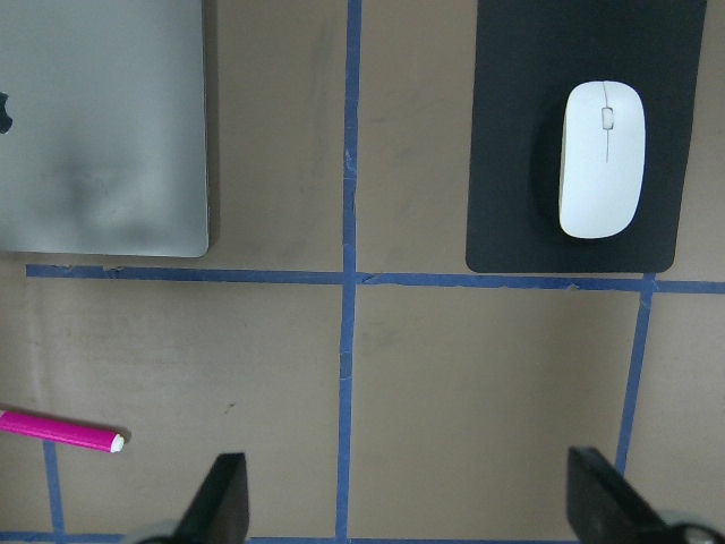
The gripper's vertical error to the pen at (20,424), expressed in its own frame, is 8.9 cm down.
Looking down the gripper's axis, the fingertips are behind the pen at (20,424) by 25.6 cm.
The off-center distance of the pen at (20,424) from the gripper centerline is 29.1 cm to the left.
